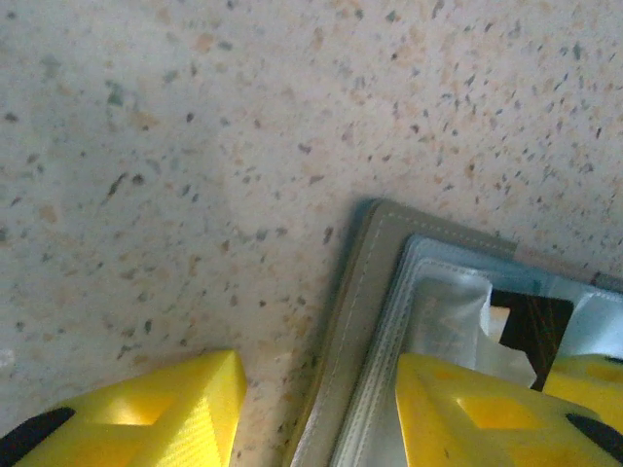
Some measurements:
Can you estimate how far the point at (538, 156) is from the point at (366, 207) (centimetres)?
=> The vector from the point at (366, 207) to the point at (538, 156) has a length of 6.4 centimeters.
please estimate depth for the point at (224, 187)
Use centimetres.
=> The point at (224, 187) lies at roughly 8.2 centimeters from the camera.
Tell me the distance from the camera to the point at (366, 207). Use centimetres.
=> Relative to the camera, the point at (366, 207) sits at a depth of 9.7 centimeters.
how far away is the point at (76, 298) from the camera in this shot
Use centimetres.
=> Measured from the camera, the point at (76, 298) is 7.5 centimeters away.
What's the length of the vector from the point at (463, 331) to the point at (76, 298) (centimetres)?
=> A straight line from the point at (463, 331) to the point at (76, 298) would be 9.1 centimeters long.
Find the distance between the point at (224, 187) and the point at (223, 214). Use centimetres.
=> The point at (224, 187) and the point at (223, 214) sit about 0.6 centimeters from each other.
